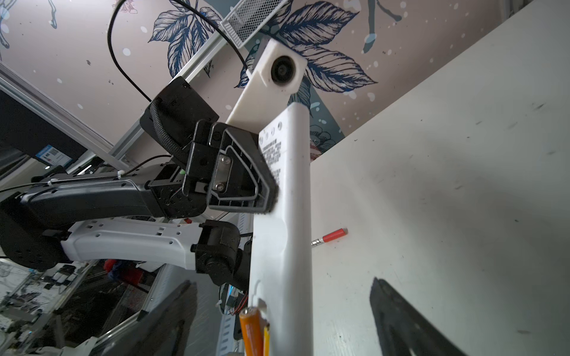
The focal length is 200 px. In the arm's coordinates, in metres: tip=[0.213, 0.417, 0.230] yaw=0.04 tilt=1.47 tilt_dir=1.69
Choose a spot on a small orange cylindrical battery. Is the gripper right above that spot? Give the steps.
Small orange cylindrical battery: at (250, 315)
Spot straight below the gripper: (288, 293)
Gap right in the picture ≈ -0.027 m
Gap up in the picture ≈ -0.001 m
Picture right, in the arm's axes = (cos(yaw), sin(yaw)) = (cos(0.04), sin(0.04)) = (0.999, 0.040)
Picture up, in the arm's axes = (-sin(yaw), cos(yaw)) = (-0.040, 0.999)
Move = gap right × picture right + gap up × picture up = -0.027 × (0.999, 0.040) + (-0.001) × (-0.040, 0.999) = (-0.027, -0.002) m
New position = tip + move = (0.213, 0.417) + (-0.027, -0.002) = (0.186, 0.415) m
Distance to move = √((-0.027)² + (-0.002)²) = 0.027 m
Lined up (within 0.02 m)? 0.027 ≥ 0.02, so no
